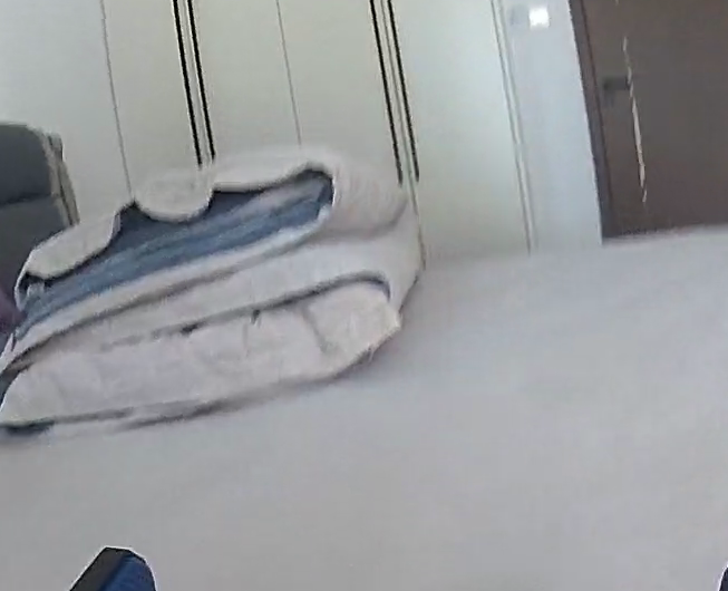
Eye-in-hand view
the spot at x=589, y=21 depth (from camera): 9 feet
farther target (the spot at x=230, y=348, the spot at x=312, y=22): the spot at x=312, y=22
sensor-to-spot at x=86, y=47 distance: 9 feet
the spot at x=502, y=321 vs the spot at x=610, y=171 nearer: the spot at x=502, y=321
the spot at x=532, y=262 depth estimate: 5 feet
